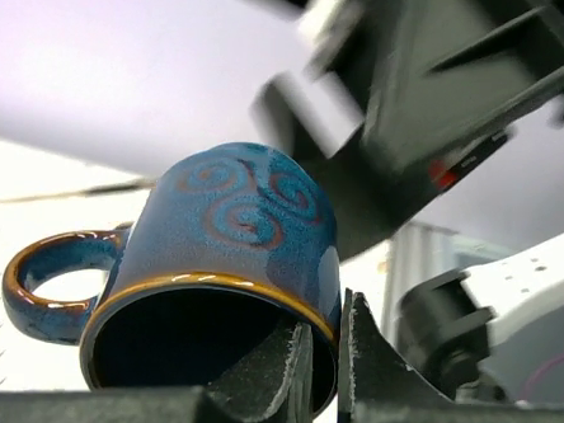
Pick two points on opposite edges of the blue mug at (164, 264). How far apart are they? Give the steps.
True span: about 8.4 cm
Edge pixels: (22, 249), (339, 283)
Apparent span = sqrt((339 - 22)^2 + (283 - 249)^2) = 319 px
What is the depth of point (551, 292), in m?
0.440
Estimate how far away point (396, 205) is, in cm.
23.3
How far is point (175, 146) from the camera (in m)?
0.727
